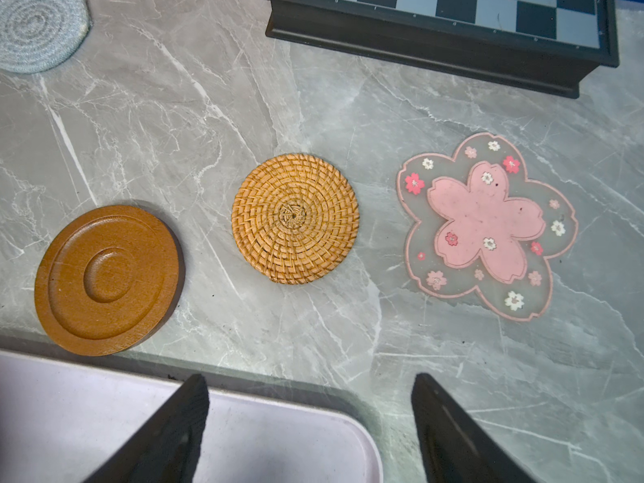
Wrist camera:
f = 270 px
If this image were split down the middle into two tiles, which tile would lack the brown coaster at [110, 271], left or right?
Right
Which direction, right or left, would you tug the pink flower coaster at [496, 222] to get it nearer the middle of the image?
Left
